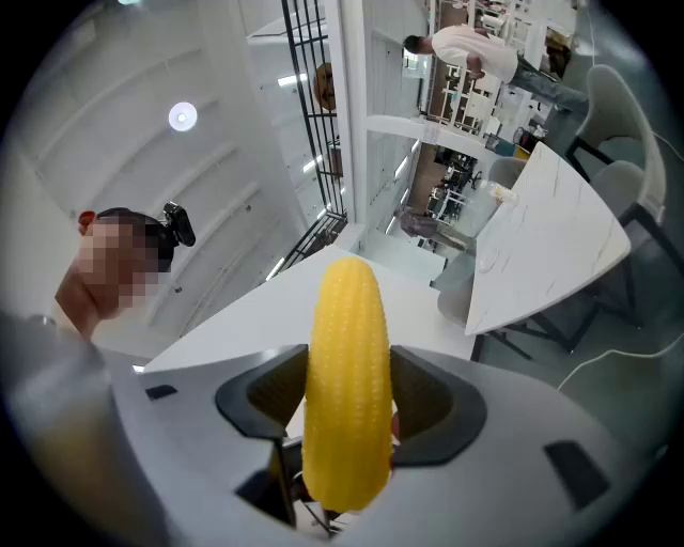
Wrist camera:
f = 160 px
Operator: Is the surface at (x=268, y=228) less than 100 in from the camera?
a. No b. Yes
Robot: a. No
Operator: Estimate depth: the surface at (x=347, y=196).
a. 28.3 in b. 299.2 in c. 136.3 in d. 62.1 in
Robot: c. 136.3 in
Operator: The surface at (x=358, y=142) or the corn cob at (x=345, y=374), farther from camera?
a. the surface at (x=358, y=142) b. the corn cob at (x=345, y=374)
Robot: a. the surface at (x=358, y=142)
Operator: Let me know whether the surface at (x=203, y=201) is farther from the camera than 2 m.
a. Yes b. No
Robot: a. Yes
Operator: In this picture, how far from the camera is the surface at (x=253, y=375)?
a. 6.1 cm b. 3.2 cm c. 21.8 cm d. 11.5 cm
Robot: a. 6.1 cm
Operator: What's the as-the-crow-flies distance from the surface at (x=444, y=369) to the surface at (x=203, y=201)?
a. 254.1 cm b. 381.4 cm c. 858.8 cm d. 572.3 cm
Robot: d. 572.3 cm
